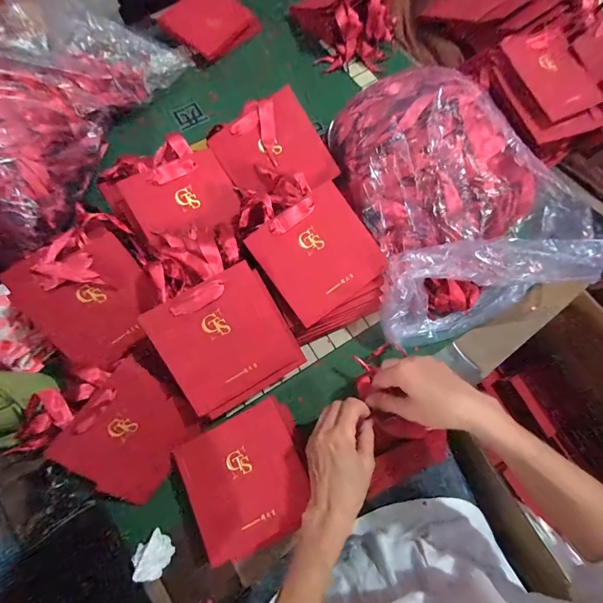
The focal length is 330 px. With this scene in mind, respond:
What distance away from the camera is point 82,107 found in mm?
562

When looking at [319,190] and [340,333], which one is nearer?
[319,190]

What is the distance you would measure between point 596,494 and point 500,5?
862 mm

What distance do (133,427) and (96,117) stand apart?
0.527 metres

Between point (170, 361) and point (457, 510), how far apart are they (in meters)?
0.464

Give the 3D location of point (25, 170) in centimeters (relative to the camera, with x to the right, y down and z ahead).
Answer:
(-38.5, -18.3, 46.4)

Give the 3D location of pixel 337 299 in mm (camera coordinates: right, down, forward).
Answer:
(46, -3, 427)

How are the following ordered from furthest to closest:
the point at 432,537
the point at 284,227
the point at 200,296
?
1. the point at 432,537
2. the point at 284,227
3. the point at 200,296

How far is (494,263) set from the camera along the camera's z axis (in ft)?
1.276

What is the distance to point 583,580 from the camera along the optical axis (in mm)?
344

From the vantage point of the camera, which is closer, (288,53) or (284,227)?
(284,227)

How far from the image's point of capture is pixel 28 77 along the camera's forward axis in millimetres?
504

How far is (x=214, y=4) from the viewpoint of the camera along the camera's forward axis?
66.3 centimetres

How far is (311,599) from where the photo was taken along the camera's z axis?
307 mm

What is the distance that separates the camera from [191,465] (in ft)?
1.327

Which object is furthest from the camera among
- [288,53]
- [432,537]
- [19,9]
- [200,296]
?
[288,53]

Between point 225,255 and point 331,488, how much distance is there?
0.289 meters

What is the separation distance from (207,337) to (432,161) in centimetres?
36.6

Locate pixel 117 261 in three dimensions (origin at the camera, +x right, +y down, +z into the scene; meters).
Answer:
(-0.243, -0.052, 0.439)

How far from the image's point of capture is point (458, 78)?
0.456m

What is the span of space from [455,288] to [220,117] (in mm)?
533

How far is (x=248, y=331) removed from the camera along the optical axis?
40.5 centimetres

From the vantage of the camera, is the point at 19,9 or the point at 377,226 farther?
the point at 19,9
